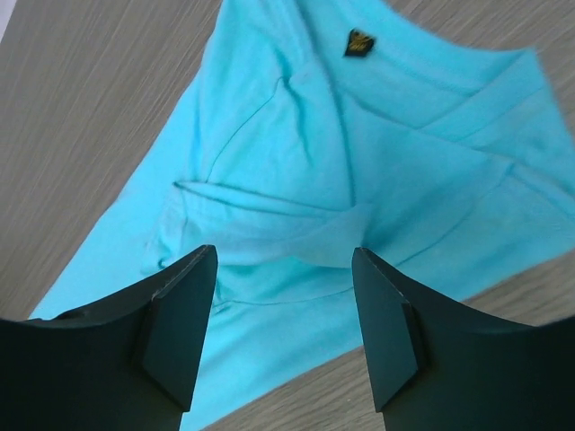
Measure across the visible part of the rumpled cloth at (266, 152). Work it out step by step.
True size ≈ 24.0 cm
Edge pixels: (210, 36), (360, 344)
Size in the image = √((360 − 210)² + (344 − 36)²) = 343 px
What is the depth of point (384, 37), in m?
0.196
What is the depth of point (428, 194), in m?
0.186
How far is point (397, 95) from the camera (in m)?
0.194
